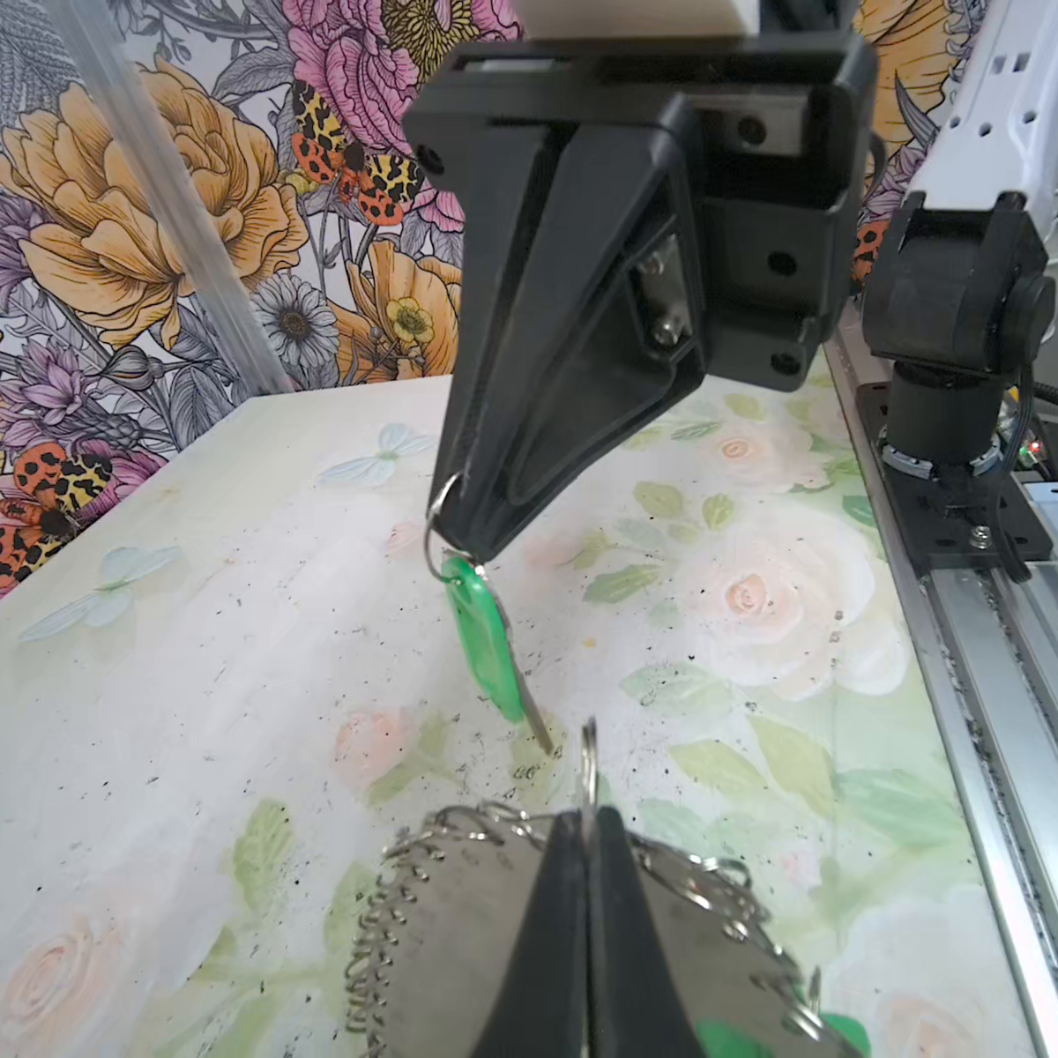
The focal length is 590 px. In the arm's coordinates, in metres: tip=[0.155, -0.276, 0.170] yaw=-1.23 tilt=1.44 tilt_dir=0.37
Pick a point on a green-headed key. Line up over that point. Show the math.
Green-headed key: pixel (483, 631)
Going straight down, the gripper lands: below the picture
Error right in the picture: about -0.019 m
Error up in the picture: about 0.041 m
Picture right, in the arm's axes = (cos(yaw), sin(yaw)) = (cos(-1.23), sin(-1.23)) = (0.334, -0.942)
Picture up, in the arm's axes = (-sin(yaw), cos(yaw)) = (0.942, 0.334)
Move = error right * picture right + error up * picture up = -0.019 * (0.334, -0.942) + 0.041 * (0.942, 0.334) = (0.032, 0.032) m
Goal = tip + move = (0.155, -0.276) + (0.032, 0.032) = (0.187, -0.244) m
Length of the move = sqrt(0.032^2 + 0.032^2) = 0.045 m
Lined up before moving (within 0.02 m)? 0.045 >= 0.02, so no
